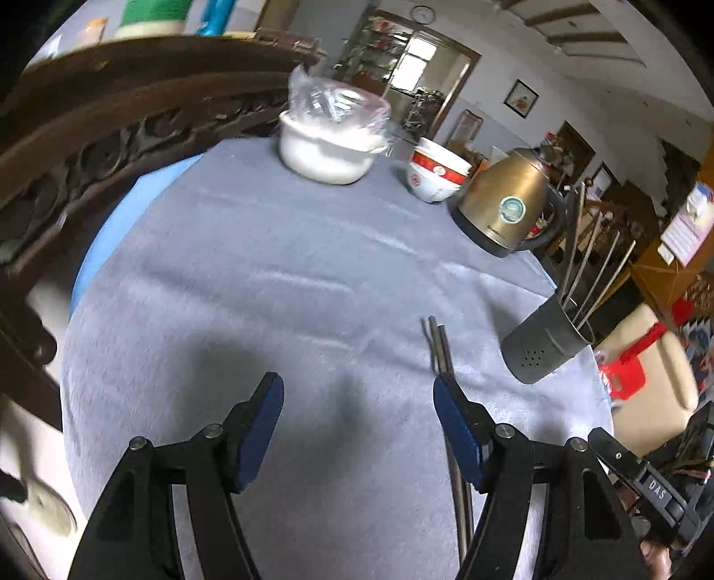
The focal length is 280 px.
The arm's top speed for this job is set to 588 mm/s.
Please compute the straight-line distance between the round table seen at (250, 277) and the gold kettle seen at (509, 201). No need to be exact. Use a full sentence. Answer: The segment joining the round table seen at (250, 277) and the gold kettle seen at (509, 201) has a length of 45cm.
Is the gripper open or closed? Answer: Open
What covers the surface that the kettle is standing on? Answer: A grey tablecloth
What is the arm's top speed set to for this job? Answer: The arm's top speed is set to 588 mm/s.
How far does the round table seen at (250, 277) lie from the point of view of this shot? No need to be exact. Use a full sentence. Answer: The round table seen at (250, 277) sits 24cm from the camera.
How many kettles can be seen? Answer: There is one kettle.
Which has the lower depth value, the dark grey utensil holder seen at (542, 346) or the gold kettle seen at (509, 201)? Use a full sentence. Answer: Of the dark grey utensil holder seen at (542, 346) and the gold kettle seen at (509, 201), the lower depth value goes to the dark grey utensil holder.
